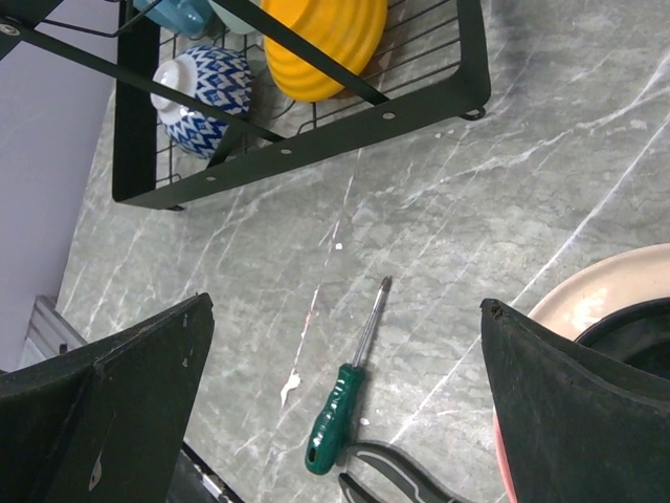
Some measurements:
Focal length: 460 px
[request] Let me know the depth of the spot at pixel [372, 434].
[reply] Along the camera's viewing axis, the spot at pixel [372, 434] is 34.7cm out.
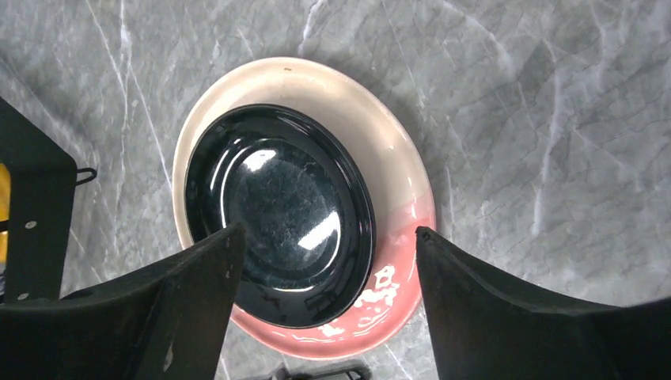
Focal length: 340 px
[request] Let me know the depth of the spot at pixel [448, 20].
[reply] Along the camera's viewing axis, the spot at pixel [448, 20] is 17.9cm out.
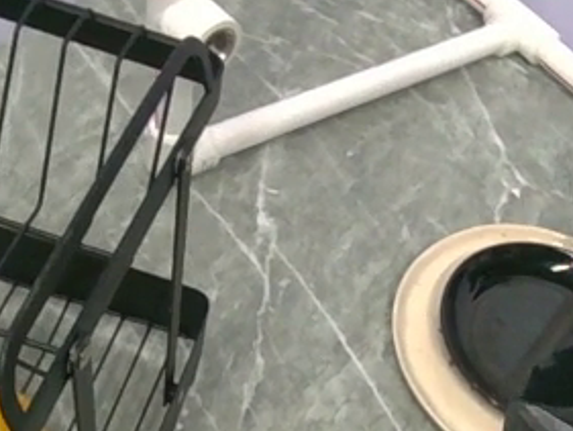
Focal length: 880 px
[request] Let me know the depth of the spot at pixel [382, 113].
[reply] Along the camera's viewing axis, the spot at pixel [382, 113] is 73.7cm out.
